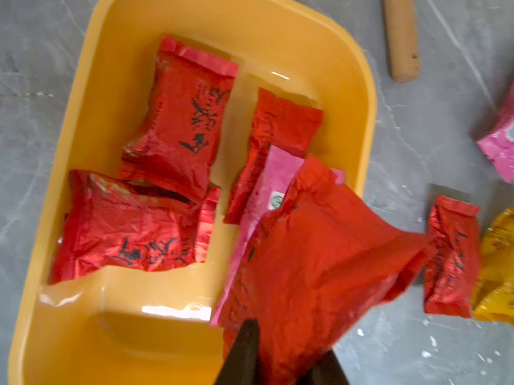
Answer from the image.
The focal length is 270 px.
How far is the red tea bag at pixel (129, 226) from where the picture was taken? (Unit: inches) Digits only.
6
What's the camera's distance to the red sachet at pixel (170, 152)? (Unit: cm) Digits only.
17
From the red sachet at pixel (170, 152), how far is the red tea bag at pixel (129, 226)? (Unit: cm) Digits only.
5
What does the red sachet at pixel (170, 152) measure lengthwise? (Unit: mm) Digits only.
93
